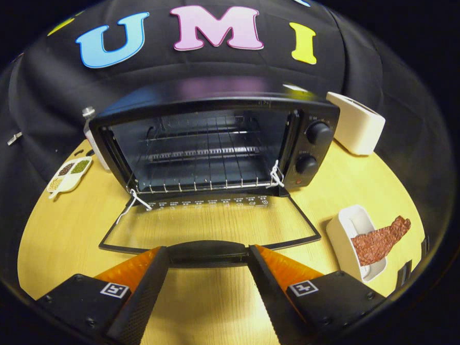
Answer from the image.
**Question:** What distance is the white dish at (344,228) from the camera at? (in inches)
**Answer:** Looks like 7.7 in.

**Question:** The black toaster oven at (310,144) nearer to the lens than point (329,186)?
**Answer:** Yes.

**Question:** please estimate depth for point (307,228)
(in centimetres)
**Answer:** 24.4 cm, roughly.

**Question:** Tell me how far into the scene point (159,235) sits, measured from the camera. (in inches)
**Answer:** It's roughly 9.3 in from the lens.

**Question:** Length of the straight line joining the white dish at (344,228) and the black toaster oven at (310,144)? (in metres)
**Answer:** ~0.151 m

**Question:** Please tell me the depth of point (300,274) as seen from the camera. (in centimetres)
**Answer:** Roughly 8.4 cm.

